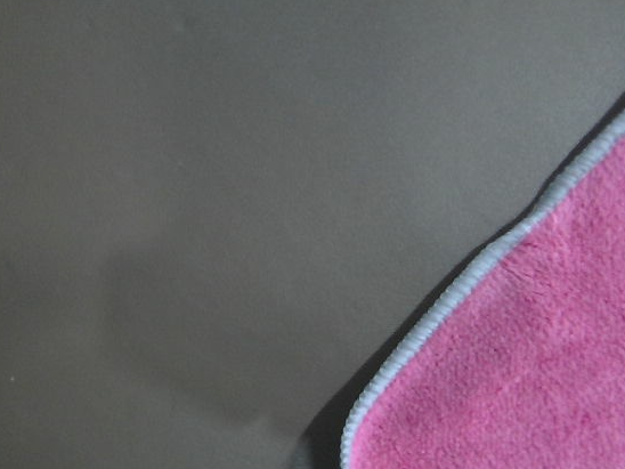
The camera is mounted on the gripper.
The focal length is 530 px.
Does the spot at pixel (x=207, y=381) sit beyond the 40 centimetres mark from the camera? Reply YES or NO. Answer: NO
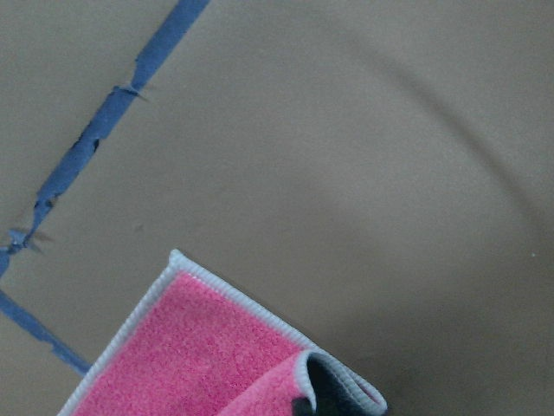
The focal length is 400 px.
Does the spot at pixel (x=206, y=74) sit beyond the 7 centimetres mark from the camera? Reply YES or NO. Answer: YES
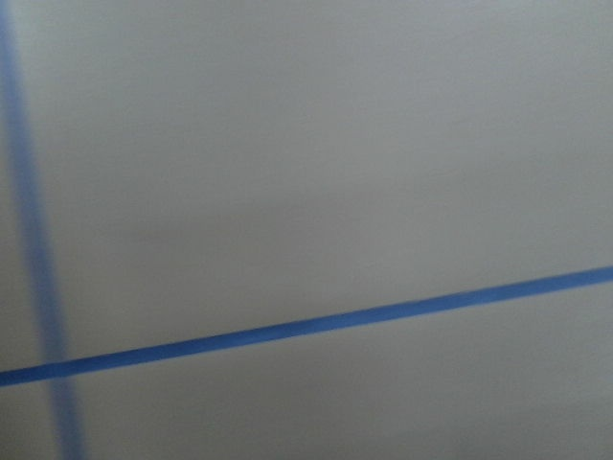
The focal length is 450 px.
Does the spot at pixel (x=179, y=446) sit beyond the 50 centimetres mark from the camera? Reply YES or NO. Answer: NO
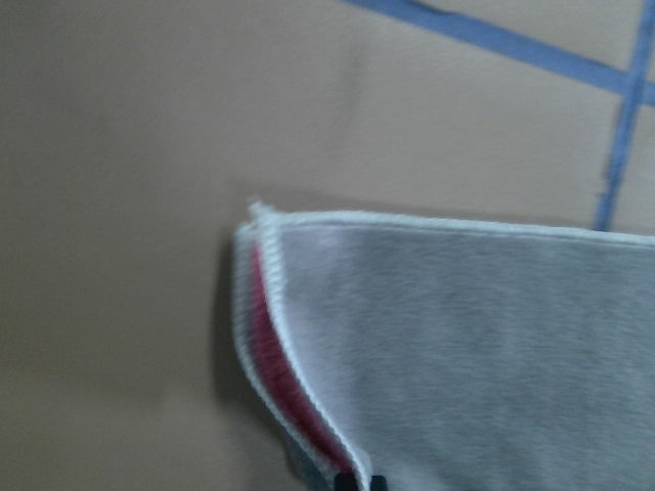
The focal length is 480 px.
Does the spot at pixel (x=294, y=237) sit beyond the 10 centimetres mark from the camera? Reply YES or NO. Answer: YES
